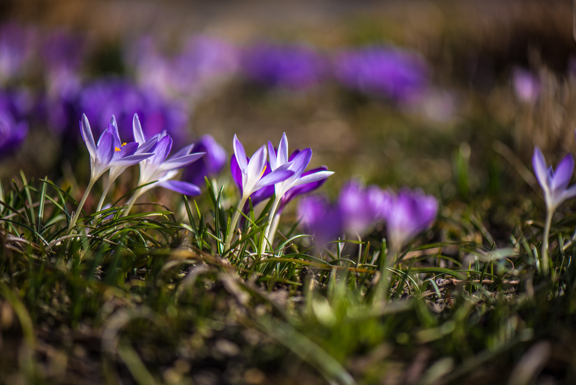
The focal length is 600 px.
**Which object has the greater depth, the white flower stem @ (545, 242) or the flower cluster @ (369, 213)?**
flower cluster

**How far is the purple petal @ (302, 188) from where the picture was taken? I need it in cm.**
34.4

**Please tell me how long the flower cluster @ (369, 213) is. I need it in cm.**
8.6

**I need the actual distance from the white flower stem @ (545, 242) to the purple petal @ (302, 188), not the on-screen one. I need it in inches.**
5.3

